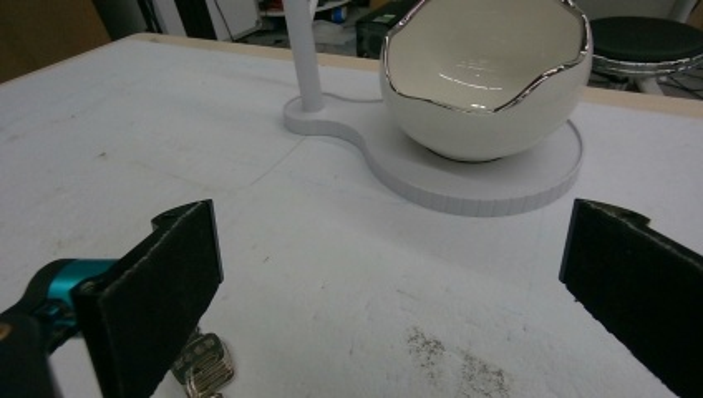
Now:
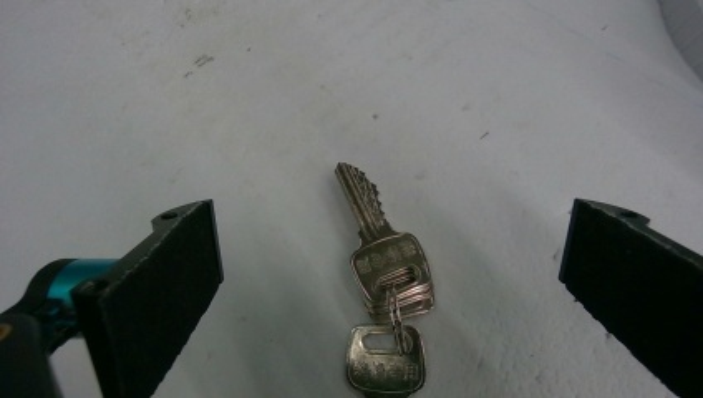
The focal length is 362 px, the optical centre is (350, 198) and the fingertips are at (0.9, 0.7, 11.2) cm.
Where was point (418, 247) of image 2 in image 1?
[217, 340]
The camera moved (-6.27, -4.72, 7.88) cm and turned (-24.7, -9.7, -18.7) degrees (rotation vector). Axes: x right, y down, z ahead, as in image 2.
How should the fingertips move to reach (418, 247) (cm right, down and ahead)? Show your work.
Same point in image 1: (217, 340)
Lens distortion: small
Corrected for the turn = (217, 340) rotated by (24.7, 9.7, 18.7) degrees = (277, 141)
Disparity in x = 277 - 418 = -141 px
Pixels from centre = 277 - 350 = -73 px
Depth = (focal length * move right - pixels from centre * move ahead) / disparity = (362 * (-6.27) - (-73) * 7.88) / (-141) = (-2269.74 - (-575.24)) / (-141) = -1694.5 / (-141) = 12.0 cm
Right of the camera = (x - centre x) * depth / focal length = (418 - 350) * 12.0 / 362 = 2.3 cm
Down from the camera = (y - centre y) * depth / focal length = (247 - 198) * 12.0 / 362 = 1.6 cm
Offset = (right, down, depth) - fingertips = (2.3, 1.6, 12.0) - (0.9, 0.7, 11.2) = (1.4, 0.9, 0.8) cm
Is that point where the fingertips would close? maybe
